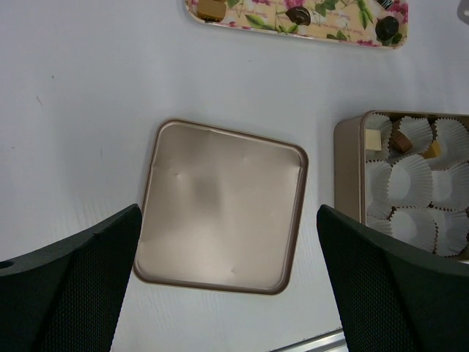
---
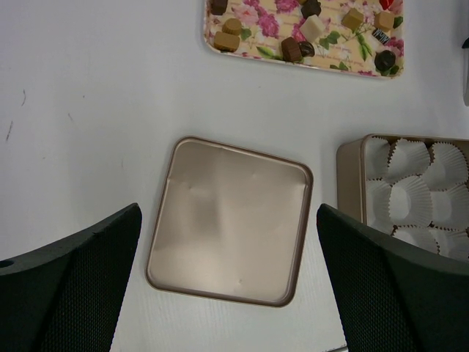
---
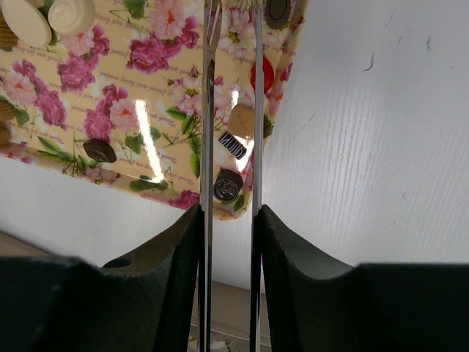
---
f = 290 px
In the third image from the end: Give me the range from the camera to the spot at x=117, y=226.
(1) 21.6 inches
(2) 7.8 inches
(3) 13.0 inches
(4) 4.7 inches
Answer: 4
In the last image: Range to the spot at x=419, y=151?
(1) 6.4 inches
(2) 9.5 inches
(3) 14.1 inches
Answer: 2
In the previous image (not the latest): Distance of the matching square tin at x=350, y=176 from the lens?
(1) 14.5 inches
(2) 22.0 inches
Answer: 1
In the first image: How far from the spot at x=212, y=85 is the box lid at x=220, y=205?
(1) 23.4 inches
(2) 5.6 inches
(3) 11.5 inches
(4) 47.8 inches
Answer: 2
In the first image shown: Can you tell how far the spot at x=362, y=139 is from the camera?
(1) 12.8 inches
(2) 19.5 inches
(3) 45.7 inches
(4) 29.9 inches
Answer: 1
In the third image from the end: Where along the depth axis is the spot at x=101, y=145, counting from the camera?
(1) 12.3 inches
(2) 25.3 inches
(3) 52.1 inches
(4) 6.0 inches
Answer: 1
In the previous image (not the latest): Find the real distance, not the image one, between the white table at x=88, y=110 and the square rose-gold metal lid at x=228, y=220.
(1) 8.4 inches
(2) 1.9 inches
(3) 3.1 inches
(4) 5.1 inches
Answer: 1
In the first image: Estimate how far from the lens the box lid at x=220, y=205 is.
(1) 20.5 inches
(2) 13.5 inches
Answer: 2
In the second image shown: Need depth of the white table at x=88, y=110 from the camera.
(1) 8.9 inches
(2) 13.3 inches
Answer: 2
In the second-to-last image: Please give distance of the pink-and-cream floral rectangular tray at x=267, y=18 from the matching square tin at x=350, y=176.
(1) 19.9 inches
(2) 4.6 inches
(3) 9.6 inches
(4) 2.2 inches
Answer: 3
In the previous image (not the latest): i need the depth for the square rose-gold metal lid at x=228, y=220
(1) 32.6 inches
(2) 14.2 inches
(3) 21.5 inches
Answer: 2
